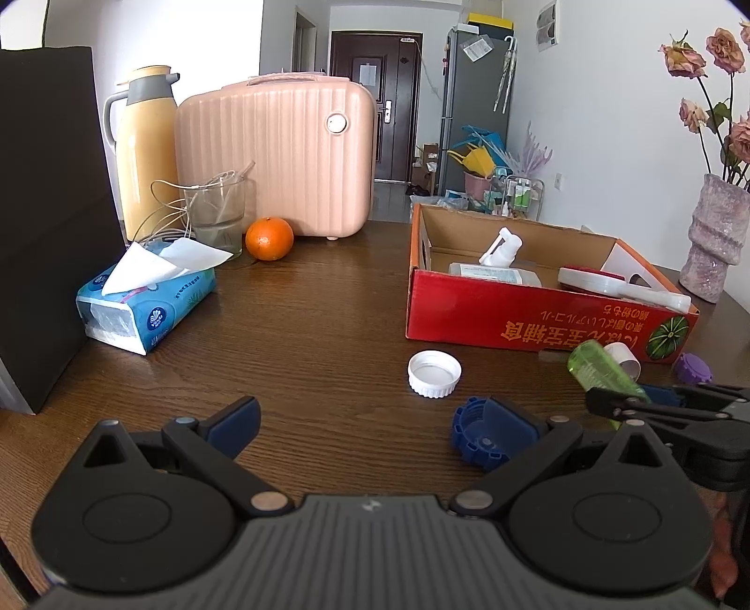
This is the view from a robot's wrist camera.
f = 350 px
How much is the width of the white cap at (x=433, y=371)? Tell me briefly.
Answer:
The white cap at (x=433, y=371) measures 4.0cm across.
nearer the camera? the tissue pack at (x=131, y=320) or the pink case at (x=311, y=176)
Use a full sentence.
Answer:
In the comparison between the tissue pack at (x=131, y=320) and the pink case at (x=311, y=176), the closer to the camera is the tissue pack.
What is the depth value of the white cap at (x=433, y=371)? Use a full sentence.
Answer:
The camera sees the white cap at (x=433, y=371) at a depth of 26.9cm.
